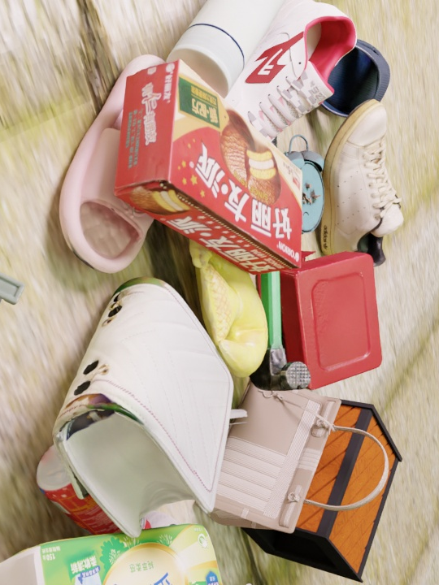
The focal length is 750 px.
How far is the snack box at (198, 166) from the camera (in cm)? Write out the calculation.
Edge pixels: (123, 105), (301, 264)
Actual size across the line of sight: about 22.4 cm
Apparent size = sqrt((301 - 123)^2 + (264 - 105)^2) = 239 px
Depth = focal length * actual size / apparent size = 750 * 22.4 / 239 = 70.3 cm
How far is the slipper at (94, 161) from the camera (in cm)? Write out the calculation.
Edge pixels: (132, 59), (117, 272)
Actual size across the line of sight: about 19.7 cm
Apparent size = sqrt((132 - 117)^2 + (272 - 59)^2) = 214 px
Depth = focal length * actual size / apparent size = 750 * 19.7 / 214 = 69.0 cm
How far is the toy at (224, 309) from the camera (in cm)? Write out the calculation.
Edge pixels: (210, 250), (242, 378)
Actual size across the line of sight: about 14.0 cm
Apparent size = sqrt((242 - 210)^2 + (378 - 250)^2) = 132 px
Depth = focal length * actual size / apparent size = 750 * 14.0 / 132 = 79.5 cm
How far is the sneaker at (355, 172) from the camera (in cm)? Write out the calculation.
Edge pixels: (372, 99), (359, 251)
Actual size across the line of sight: about 20.2 cm
Apparent size = sqrt((372 - 359)^2 + (251 - 99)^2) = 153 px
Depth = focal length * actual size / apparent size = 750 * 20.2 / 153 = 99.0 cm
